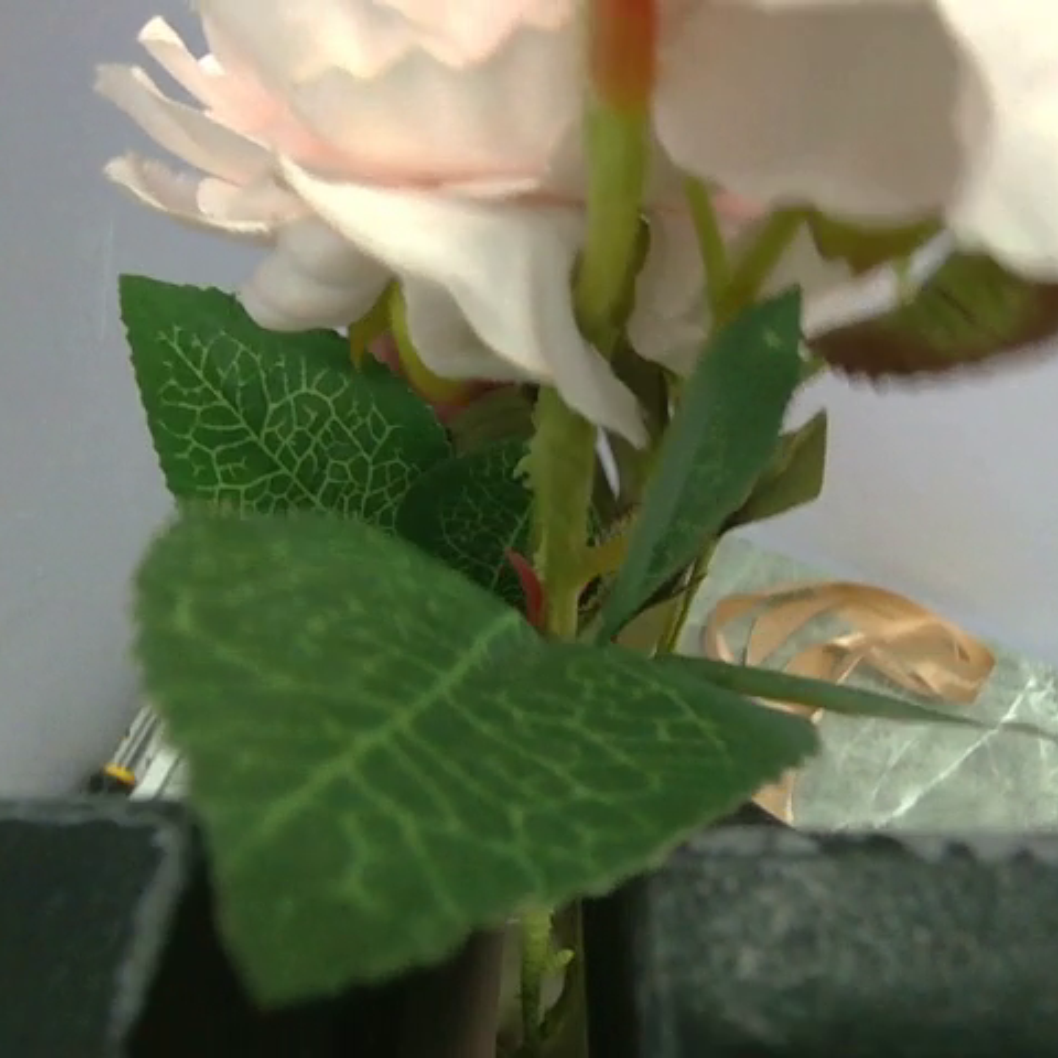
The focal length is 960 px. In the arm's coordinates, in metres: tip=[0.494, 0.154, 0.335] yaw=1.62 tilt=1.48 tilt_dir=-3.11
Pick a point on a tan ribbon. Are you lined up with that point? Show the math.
Tan ribbon: pixel (907, 644)
Where the gripper would land if it went straight down: (551, 646)
Error right in the image ≈ 0.265 m
Error up in the image ≈ 0.179 m
Image right, in the arm's axes = (cos(yaw), sin(yaw)) = (cos(1.62), sin(1.62)) = (-0.049, 0.999)
Image up, in the arm's axes = (-sin(yaw), cos(yaw)) = (-0.999, -0.049)
Move = error right · image right + error up · image up = 0.265 · (-0.049, 0.999) + 0.179 · (-0.999, -0.049) = (-0.192, 0.256) m
New position = tip + move = (0.494, 0.154) + (-0.192, 0.256) = (0.302, 0.410) m
Length of the move = √((-0.192)² + 0.256²) = 0.320 m
Lined up (within 0.02 m)? 0.320 ≥ 0.02, so no
